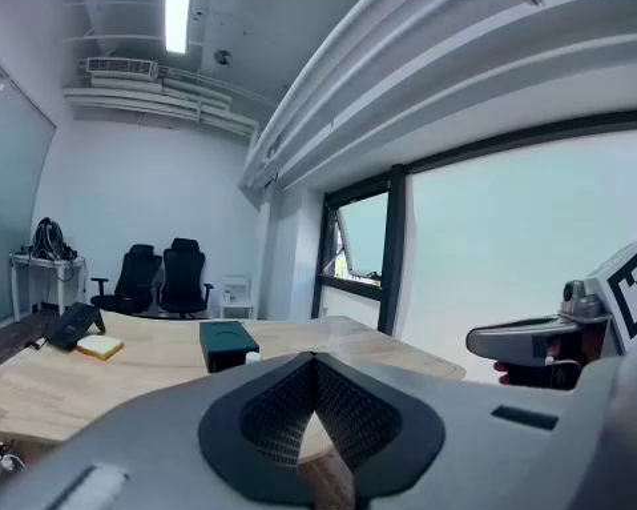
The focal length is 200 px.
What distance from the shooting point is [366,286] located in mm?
1498

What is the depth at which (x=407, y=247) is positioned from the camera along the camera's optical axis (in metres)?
1.309

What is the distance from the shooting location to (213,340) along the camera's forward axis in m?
0.540

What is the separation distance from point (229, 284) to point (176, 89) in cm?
265.9

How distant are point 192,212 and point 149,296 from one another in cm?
119.5

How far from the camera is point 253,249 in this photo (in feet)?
9.426

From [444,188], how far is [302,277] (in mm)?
1481

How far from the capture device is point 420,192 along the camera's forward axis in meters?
1.237

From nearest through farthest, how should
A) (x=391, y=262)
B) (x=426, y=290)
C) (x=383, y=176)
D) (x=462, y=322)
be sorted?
1. (x=462, y=322)
2. (x=426, y=290)
3. (x=391, y=262)
4. (x=383, y=176)

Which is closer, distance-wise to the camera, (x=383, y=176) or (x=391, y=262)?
(x=391, y=262)

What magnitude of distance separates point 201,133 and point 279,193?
1469mm

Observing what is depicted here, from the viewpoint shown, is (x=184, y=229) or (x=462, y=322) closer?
(x=462, y=322)

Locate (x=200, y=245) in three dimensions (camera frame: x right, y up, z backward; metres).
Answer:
(-1.588, 0.127, -2.464)

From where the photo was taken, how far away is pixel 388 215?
1.355 m

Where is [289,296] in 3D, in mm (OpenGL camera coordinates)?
(-303, -428, -2039)

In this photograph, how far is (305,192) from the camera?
2.015 m

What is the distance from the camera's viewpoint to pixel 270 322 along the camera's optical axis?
3.252ft

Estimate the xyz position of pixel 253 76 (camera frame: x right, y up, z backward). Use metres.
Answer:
(-0.834, 2.310, -2.020)

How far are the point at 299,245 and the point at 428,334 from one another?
1.384m

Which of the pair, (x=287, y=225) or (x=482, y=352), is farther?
(x=287, y=225)

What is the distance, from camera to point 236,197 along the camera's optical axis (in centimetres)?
270.7

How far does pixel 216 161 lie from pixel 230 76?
3.911ft

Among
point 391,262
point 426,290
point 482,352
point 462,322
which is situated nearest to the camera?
point 482,352
